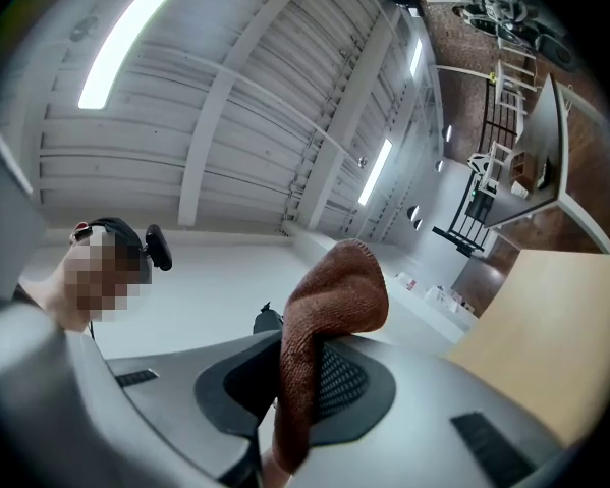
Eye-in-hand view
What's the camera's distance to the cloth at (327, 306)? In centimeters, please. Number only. 8
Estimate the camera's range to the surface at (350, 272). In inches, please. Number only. 4
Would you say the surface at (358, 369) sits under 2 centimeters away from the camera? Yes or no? No.
